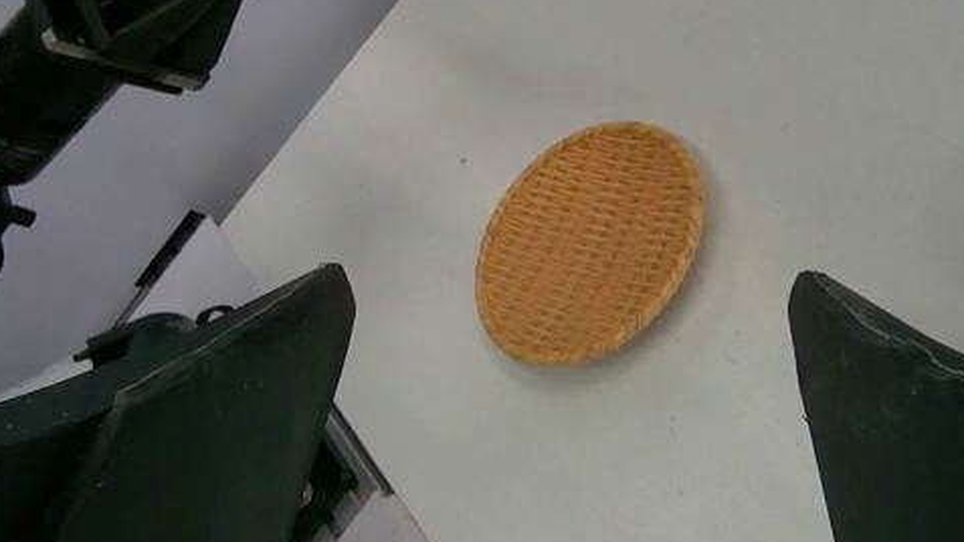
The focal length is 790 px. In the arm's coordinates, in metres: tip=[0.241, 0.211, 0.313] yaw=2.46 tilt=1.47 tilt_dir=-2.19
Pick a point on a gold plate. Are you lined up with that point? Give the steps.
Gold plate: at (591, 239)
Going straight down, the gripper lands at: (916, 532)
Gap right in the picture ≈ -0.175 m
Gap up in the picture ≈ 0.198 m
Picture right, in the arm's axes = (cos(yaw), sin(yaw)) = (cos(2.46), sin(2.46)) = (-0.777, 0.630)
Picture up, in the arm's axes = (-sin(yaw), cos(yaw)) = (-0.630, -0.777)
Move = gap right × picture right + gap up × picture up = -0.175 × (-0.777, 0.630) + 0.198 × (-0.630, -0.777) = (0.011, -0.264) m
New position = tip + move = (0.241, 0.211) + (0.011, -0.264) = (0.252, -0.053) m
Length of the move = √(0.011² + (-0.264)²) = 0.264 m
Lined up (within 0.02 m)? 0.264 ≥ 0.02, so no
